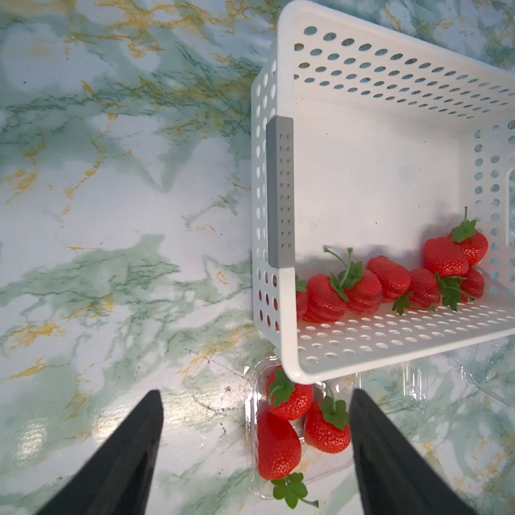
Q: Would a 60 centimetres advance of the TCP along its approach vector fall short of the white basket at 389,138? Write 1 for yes and 0 for no.
A: 0
Q: How far ahead, along the approach direction, is the strawberry at 289,395 from the gripper fingers (cm)? Just the number.
A: 8.9
Q: Sideways adjustment for the strawberry at 289,395 (cm)? Just the number. Positive means left.
A: -3.2
Q: In the image from the wrist camera, what shift lines the gripper up on the white basket at 389,138 (cm)? Just the number. Positive means left and up.
A: -14.7, +4.3
